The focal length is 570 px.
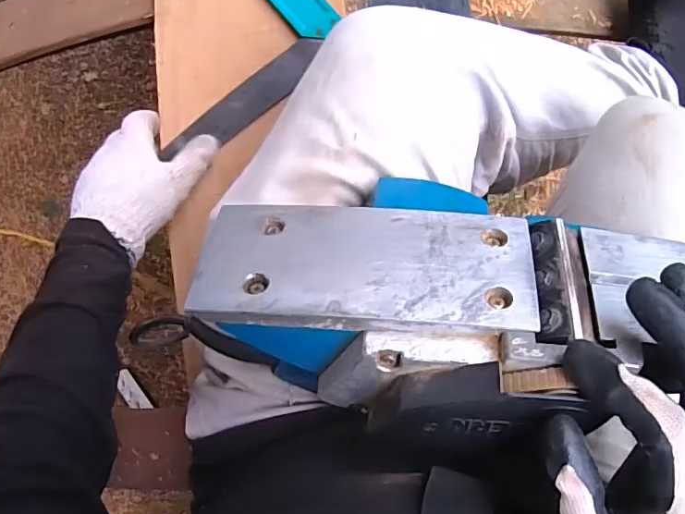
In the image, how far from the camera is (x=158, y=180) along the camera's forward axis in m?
0.453

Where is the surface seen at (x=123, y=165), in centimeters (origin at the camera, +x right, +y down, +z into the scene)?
(-18.3, -8.2, 45.3)

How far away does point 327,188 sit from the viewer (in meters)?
0.346

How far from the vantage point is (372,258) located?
0.898 ft

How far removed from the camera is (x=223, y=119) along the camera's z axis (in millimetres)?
522

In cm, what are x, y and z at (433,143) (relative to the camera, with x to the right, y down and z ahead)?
(5.7, -7.3, 35.4)

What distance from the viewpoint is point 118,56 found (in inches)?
61.29

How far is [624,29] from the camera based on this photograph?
606mm

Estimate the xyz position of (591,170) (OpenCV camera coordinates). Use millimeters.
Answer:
(170, -65, 364)

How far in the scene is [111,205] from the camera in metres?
0.427

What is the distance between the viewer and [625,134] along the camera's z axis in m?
0.347

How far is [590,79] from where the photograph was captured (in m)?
0.465
